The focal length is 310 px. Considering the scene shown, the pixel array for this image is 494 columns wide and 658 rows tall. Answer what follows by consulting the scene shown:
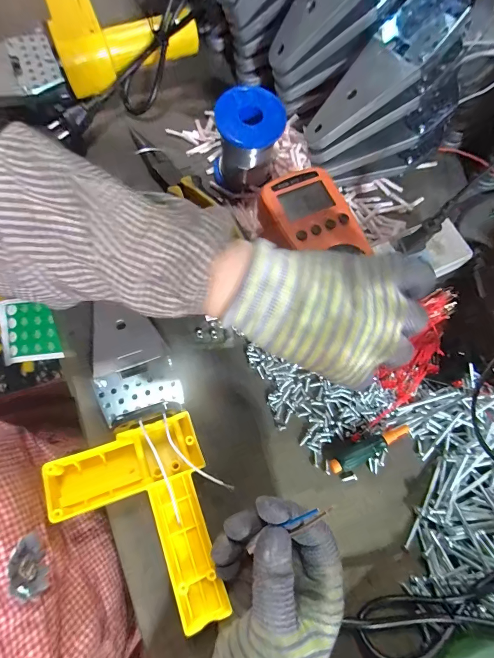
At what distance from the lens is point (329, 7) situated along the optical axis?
303 mm

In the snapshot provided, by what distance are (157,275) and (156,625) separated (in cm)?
25.8

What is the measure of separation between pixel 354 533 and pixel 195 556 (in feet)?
0.451

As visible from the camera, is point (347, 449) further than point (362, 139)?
No

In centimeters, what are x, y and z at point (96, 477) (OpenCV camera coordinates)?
(-12.1, 12.2, 22.9)

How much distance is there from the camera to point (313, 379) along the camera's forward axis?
0.290m

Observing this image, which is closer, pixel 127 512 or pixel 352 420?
pixel 127 512

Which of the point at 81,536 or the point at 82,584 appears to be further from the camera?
the point at 81,536

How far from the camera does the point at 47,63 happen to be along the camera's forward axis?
1.089 feet

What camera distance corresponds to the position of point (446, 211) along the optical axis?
268 mm

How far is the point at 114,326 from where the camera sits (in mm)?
268

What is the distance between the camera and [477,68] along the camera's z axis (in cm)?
31.8

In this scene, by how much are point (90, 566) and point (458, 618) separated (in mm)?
285

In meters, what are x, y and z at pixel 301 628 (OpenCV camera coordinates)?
(0.031, 0.175, 0.160)

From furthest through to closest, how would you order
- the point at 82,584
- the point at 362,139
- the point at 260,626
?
the point at 362,139, the point at 82,584, the point at 260,626

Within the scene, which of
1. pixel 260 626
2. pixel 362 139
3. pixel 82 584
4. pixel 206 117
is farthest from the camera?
pixel 206 117

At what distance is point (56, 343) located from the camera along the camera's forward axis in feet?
0.905

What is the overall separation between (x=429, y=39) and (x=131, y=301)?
312 millimetres

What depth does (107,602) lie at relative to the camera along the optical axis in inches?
8.54

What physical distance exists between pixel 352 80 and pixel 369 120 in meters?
0.038

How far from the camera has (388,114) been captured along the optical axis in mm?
313

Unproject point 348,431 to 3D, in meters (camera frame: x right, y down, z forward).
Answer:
(0.091, 0.098, 0.278)

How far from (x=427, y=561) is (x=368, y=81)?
0.414 meters
